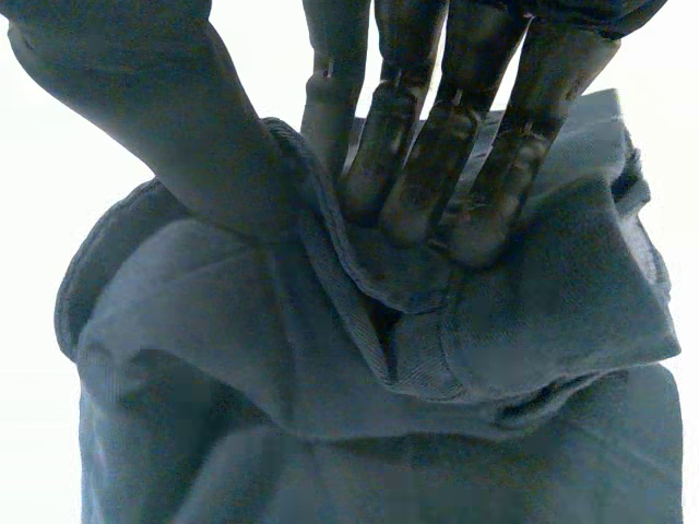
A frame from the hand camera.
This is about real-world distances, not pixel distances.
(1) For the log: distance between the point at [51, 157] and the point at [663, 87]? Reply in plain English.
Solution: It's about 79.5 centimetres.
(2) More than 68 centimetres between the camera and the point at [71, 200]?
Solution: No
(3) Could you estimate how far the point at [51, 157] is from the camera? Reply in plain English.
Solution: The point at [51, 157] sits about 51.0 centimetres away.
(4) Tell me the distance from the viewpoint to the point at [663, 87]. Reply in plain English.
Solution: I'd estimate 57.9 centimetres.
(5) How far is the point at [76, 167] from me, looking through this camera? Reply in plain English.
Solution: It's roughly 51.4 centimetres from the lens.
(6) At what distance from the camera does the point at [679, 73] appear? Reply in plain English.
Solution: 56.0 centimetres, roughly.
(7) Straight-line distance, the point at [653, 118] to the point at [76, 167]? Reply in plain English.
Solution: Just about 76.3 centimetres.
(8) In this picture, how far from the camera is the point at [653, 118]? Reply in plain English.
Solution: Roughly 59.4 centimetres.
